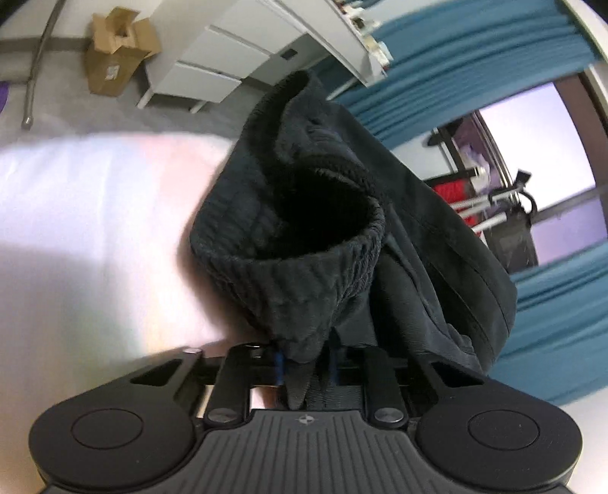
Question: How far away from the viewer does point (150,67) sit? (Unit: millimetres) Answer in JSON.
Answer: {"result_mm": 783}

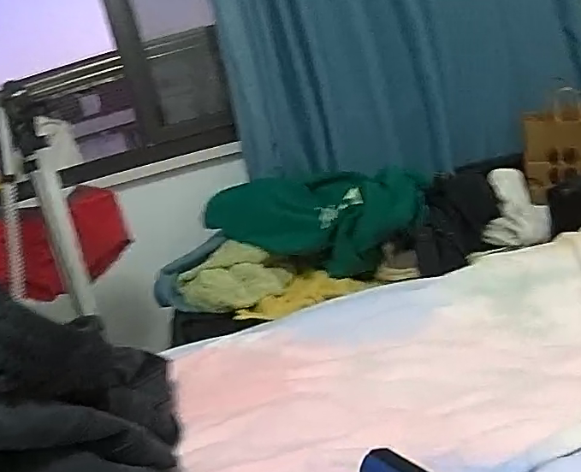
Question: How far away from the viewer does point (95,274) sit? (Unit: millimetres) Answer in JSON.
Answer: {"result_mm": 1598}

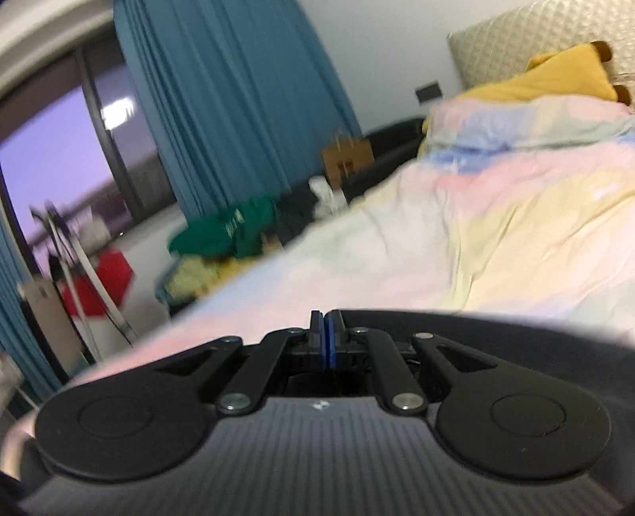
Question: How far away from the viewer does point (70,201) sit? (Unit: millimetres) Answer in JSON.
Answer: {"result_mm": 1405}

